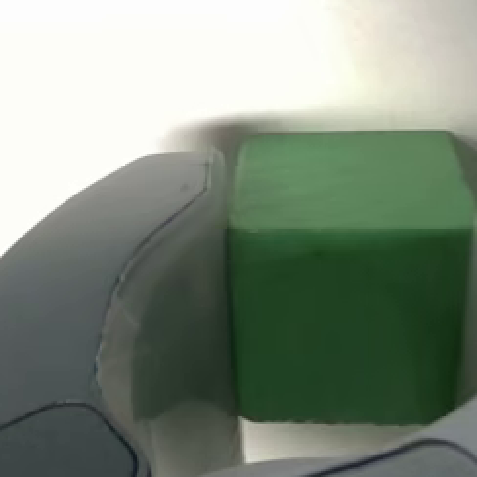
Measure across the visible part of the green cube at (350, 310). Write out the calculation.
Real size: about 5.3 cm
Edges: (350, 133), (350, 421)
Size in pixels = 421 - 133 = 288 px
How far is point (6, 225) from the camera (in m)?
0.17
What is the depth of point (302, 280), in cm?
11.7
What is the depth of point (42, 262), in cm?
9.4
